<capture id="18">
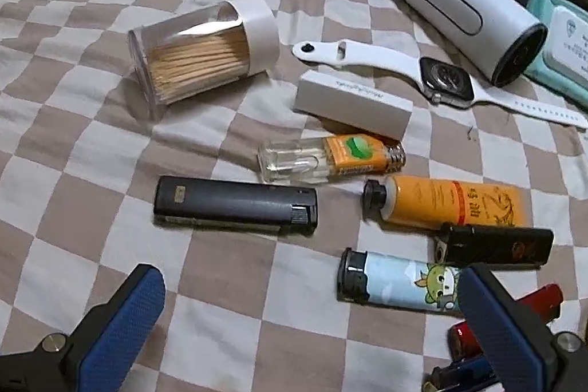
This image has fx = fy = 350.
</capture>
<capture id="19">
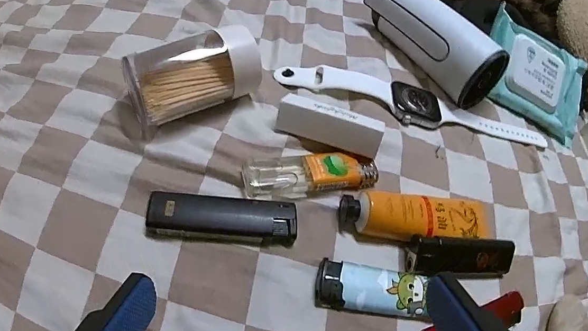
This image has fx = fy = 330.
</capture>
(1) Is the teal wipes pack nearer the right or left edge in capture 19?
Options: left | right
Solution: right
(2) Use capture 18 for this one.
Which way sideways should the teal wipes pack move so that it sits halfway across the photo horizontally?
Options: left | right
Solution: left
